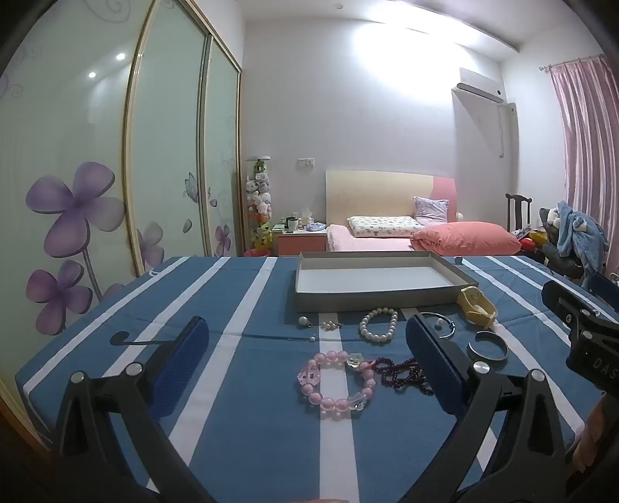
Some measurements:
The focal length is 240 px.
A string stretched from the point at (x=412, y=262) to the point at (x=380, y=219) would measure 1.7 meters.
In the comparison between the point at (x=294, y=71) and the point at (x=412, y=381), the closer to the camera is the point at (x=412, y=381).
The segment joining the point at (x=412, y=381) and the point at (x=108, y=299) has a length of 0.6 meters.
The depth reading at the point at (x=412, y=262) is 0.5 meters.
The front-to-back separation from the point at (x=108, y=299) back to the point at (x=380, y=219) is 1.8 meters.
